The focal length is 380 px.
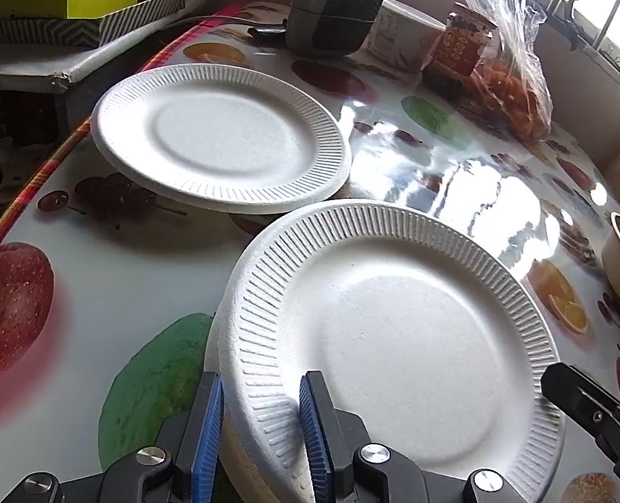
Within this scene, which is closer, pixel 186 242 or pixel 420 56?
pixel 186 242

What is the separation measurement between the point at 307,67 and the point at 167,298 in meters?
0.324

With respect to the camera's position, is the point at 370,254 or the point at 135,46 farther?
the point at 135,46

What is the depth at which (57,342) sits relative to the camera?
0.431 ft

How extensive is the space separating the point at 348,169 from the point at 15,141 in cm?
57.1

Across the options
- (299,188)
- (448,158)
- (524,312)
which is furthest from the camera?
(448,158)

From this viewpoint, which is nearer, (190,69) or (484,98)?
(190,69)

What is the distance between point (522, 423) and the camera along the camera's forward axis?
0.144 meters

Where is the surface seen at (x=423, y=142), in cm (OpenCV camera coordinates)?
(10.9, -10.5, 33.9)

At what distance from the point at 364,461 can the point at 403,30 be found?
0.525 metres

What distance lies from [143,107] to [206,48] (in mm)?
166

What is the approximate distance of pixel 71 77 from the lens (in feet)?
0.938

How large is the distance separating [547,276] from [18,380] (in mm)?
359

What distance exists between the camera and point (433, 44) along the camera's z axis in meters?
0.454

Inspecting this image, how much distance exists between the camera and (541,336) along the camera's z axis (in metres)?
0.169

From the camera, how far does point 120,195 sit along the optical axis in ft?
0.629

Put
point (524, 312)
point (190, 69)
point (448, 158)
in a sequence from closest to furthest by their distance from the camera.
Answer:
point (524, 312) < point (190, 69) < point (448, 158)

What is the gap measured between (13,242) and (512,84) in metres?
0.607

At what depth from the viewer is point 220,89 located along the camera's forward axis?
27.9 centimetres

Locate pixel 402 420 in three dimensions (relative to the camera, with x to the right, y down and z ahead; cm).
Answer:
(3.8, 6.5, 13.5)

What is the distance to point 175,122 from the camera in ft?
0.774

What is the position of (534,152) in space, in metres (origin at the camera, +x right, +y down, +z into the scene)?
(0.334, -0.151, 0.472)

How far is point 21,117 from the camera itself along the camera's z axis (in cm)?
49.5
